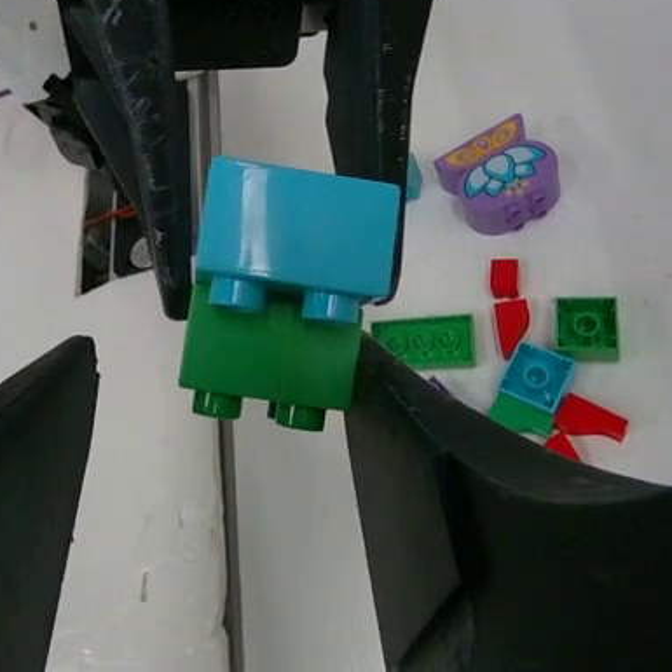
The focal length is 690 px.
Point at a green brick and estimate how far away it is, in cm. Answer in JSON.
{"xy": [585, 322], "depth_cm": 38.4}
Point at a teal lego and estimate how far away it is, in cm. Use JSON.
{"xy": [292, 231], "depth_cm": 11.4}
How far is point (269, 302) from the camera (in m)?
0.123
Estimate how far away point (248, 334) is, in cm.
12.3
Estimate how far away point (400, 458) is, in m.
0.093
